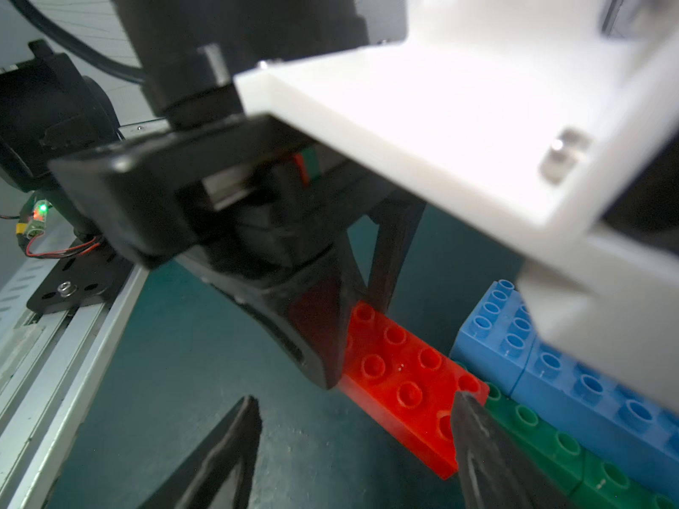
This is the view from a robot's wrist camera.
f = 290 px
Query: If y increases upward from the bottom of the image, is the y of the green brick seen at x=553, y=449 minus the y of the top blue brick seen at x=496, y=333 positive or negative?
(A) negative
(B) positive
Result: A
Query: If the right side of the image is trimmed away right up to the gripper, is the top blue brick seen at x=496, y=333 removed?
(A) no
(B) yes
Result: B
